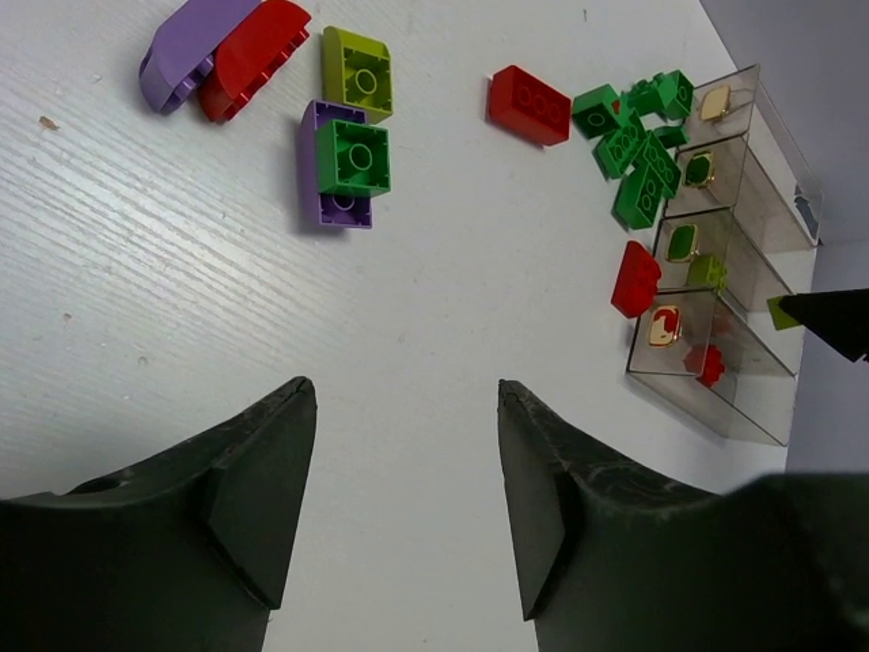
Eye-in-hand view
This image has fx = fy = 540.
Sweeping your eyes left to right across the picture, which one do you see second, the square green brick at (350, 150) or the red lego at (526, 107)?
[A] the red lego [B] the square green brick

A

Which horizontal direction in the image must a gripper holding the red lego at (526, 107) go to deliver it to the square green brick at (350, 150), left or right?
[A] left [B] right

A

